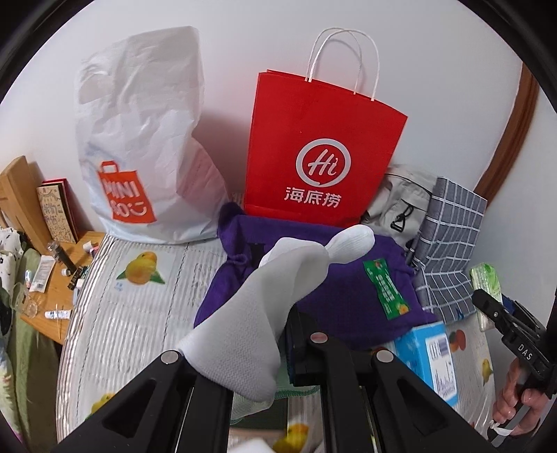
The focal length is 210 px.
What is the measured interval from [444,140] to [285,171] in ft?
1.427

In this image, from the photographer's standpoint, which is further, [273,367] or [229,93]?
[229,93]

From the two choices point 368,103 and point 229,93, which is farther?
point 229,93

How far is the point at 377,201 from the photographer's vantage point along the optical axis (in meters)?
0.399

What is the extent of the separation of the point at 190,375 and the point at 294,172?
30.5 centimetres

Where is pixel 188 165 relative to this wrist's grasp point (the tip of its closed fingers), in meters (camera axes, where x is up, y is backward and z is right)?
(0.129, -0.105, -0.106)

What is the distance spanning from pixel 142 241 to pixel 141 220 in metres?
0.085

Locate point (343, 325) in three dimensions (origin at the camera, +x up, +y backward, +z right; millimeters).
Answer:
(-128, -301, 105)

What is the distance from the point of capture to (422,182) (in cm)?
33.7

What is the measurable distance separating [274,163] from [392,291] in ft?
0.997

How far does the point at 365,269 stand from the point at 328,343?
0.343 m

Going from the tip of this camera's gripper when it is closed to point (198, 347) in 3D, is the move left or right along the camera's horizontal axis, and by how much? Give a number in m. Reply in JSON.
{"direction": "left", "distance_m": 0.026}

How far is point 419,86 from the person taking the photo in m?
0.278

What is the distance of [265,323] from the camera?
83 mm

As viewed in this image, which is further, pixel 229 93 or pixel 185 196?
pixel 229 93

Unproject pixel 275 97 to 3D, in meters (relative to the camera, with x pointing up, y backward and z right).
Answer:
(0.186, -0.231, 0.000)

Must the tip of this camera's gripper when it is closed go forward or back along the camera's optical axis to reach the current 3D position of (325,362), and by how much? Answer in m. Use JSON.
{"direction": "back", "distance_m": 0.064}

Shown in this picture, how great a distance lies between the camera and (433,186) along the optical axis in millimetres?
338

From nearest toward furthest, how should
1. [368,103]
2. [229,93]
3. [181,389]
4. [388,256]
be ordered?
[181,389], [368,103], [229,93], [388,256]

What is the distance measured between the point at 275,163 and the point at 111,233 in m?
0.323

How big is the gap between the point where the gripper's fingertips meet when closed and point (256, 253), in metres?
0.232

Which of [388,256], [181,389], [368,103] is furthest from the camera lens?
[388,256]

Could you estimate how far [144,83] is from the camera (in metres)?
0.136

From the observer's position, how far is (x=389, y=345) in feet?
0.950

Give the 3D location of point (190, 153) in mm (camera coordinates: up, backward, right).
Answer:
(108, -233, -104)

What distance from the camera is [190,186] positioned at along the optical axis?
0.259 metres

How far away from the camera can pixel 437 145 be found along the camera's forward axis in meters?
0.378
